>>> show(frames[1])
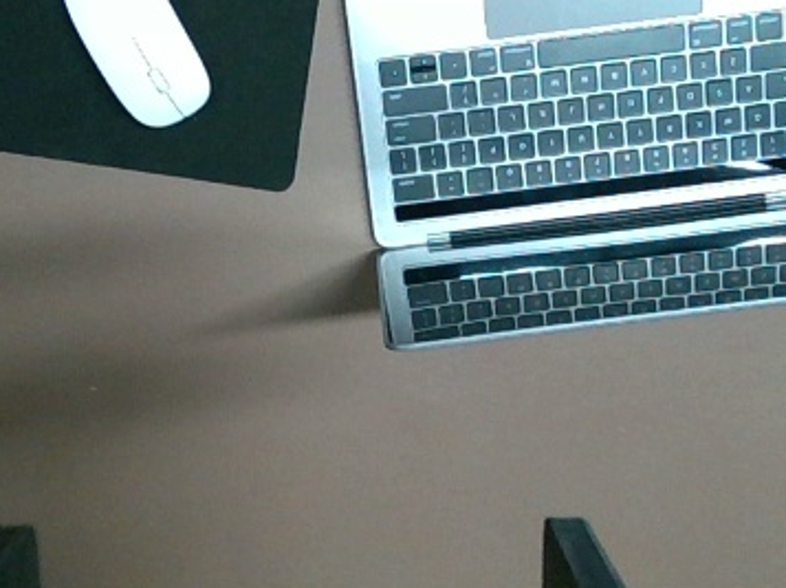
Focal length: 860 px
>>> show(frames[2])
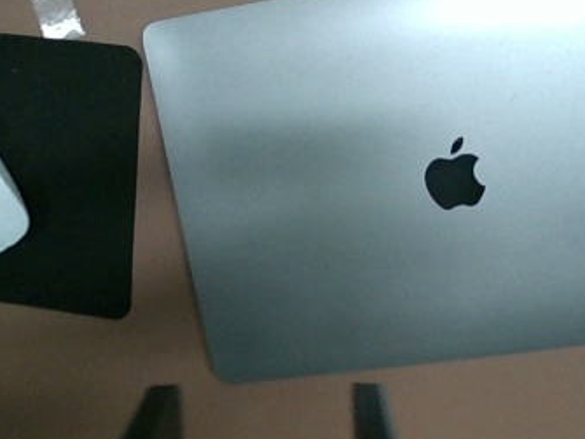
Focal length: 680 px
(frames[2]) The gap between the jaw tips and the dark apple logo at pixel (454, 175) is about 8.8 inches.
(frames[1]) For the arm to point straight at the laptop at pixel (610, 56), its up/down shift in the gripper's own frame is 5.1 inches up.
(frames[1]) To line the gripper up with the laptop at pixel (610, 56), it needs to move 6.7 inches to the right.
